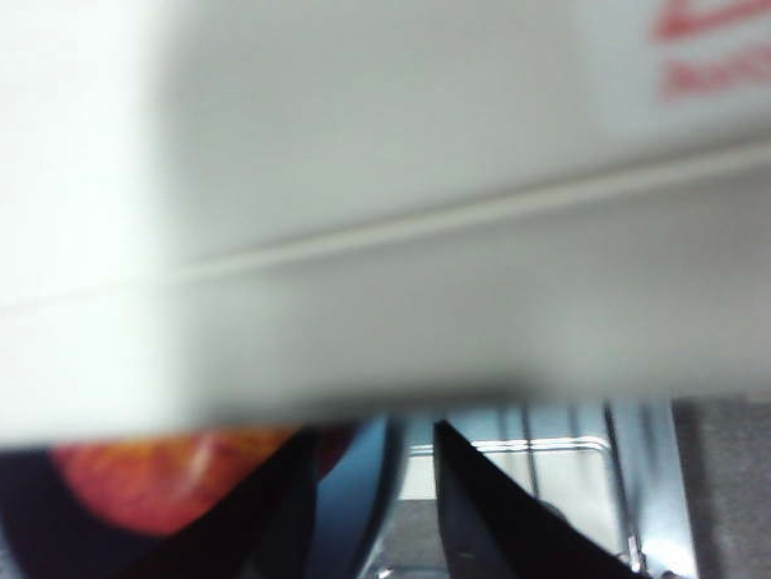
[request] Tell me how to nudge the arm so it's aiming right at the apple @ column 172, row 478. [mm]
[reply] 46 millimetres to the left, then 12 millimetres down.
